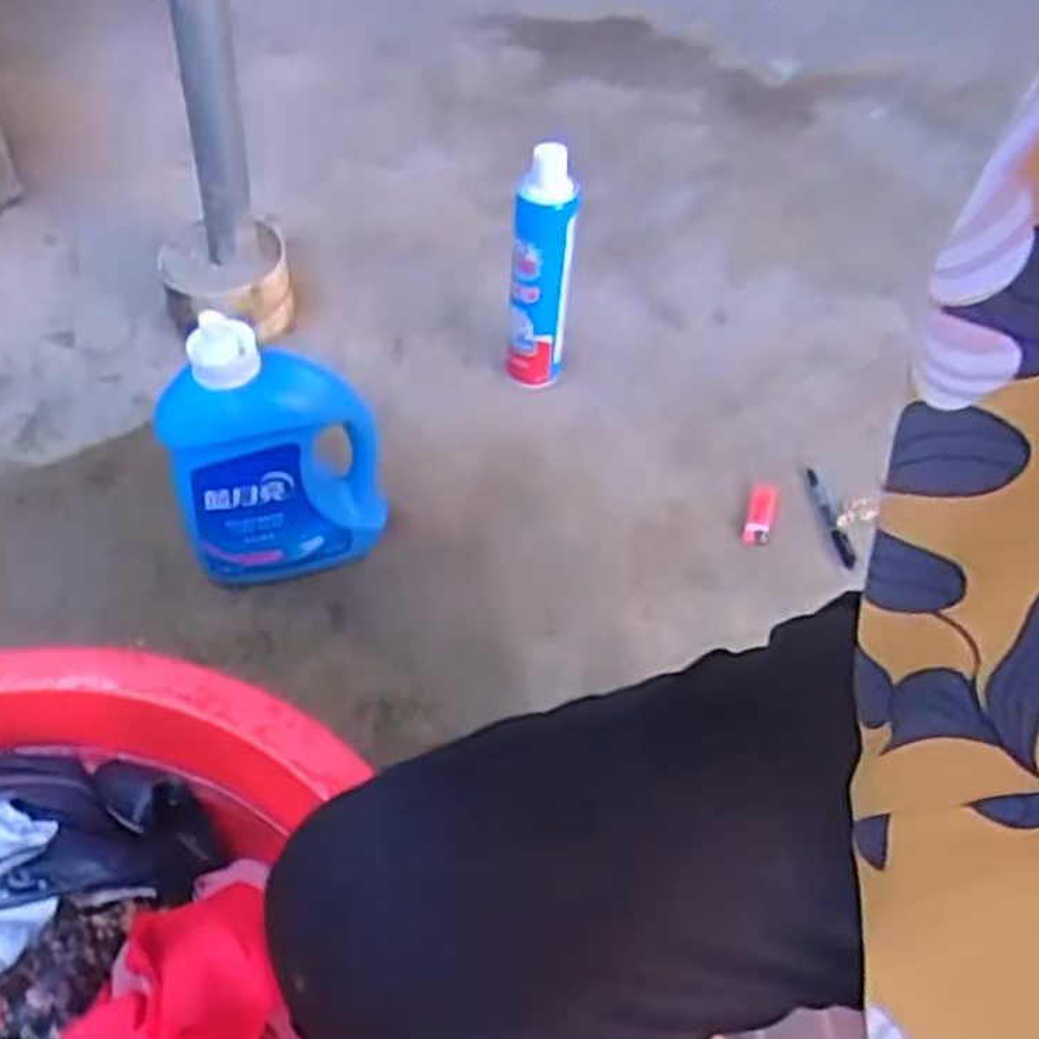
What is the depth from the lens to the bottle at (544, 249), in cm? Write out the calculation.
Opposite edges: (553, 141), (527, 387)
Real size parallel to the image plane ≈ 28.0 cm
Size in the image = √((553 - 527)² + (387 - 141)²) = 247 px
Focal length ≈ 1010 px
Distance = focal length · real size / size in the image = 1010 · 28.0 / 247 = 114.5 cm
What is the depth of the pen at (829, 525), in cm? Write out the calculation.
Opposite edges: (809, 467), (852, 570)
Real size parallel to the image plane ≈ 12.0 cm
Size in the image = √((852 - 809)² + (570 - 467)²) = 112 px
Distance = focal length · real size / size in the image = 1010 · 12.0 / 112 = 108.2 cm
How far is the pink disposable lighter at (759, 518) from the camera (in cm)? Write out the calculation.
Opposite edges: (766, 483), (754, 546)
Real size parallel to the image plane ≈ 7.0 cm
Size in the image = √((766 - 754)² + (546 - 483)²) = 64 px
Distance = focal length · real size / size in the image = 1010 · 7.0 / 64 = 110.5 cm
